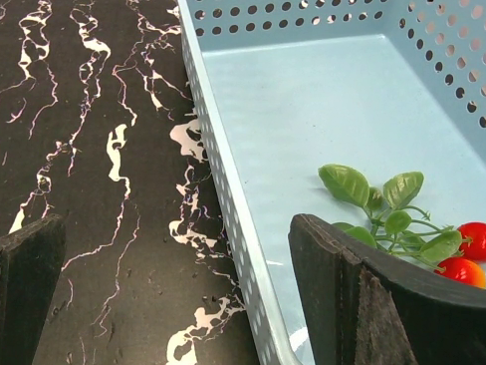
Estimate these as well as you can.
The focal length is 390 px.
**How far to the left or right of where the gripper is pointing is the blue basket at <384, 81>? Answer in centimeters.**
right: 16.6

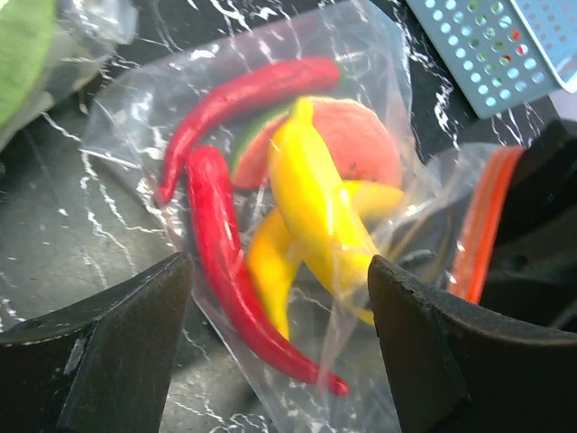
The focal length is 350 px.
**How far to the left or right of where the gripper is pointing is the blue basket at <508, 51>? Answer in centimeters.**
right: 21.2

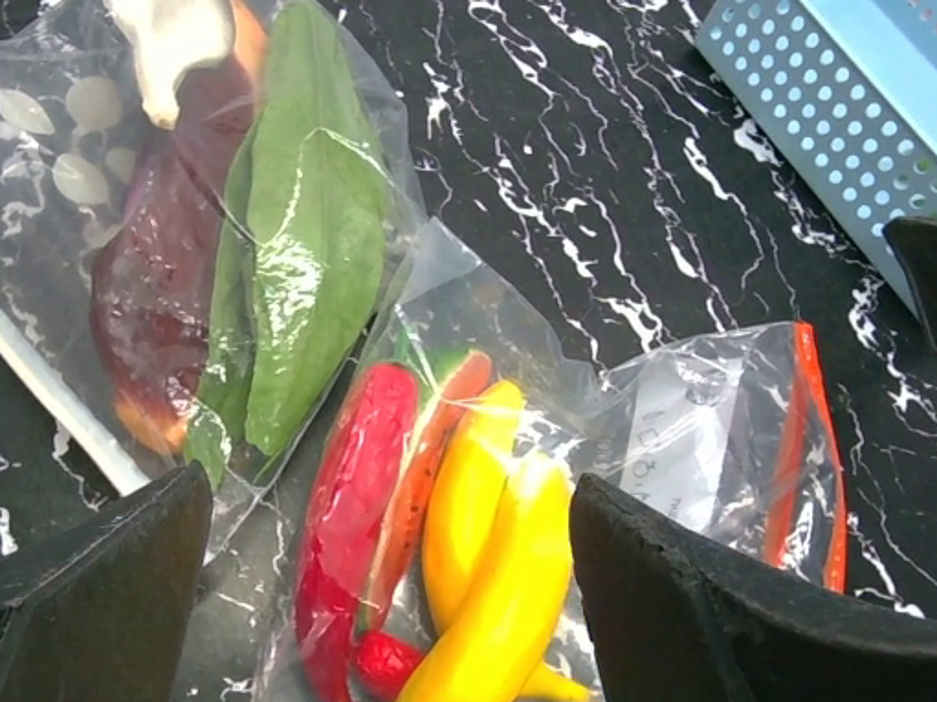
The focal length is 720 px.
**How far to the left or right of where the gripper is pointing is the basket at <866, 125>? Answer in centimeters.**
right: 28.9

